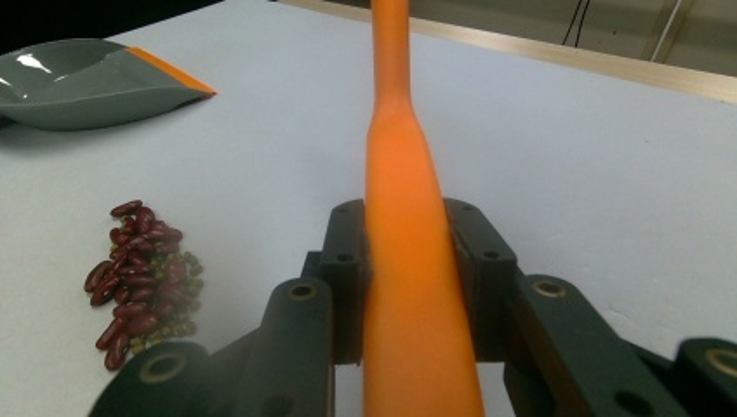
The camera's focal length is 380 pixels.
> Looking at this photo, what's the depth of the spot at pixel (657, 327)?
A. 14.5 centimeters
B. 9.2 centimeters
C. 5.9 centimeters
A
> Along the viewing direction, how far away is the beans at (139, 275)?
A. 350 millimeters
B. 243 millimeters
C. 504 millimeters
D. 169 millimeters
D
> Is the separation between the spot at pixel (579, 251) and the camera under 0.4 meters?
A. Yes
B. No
A
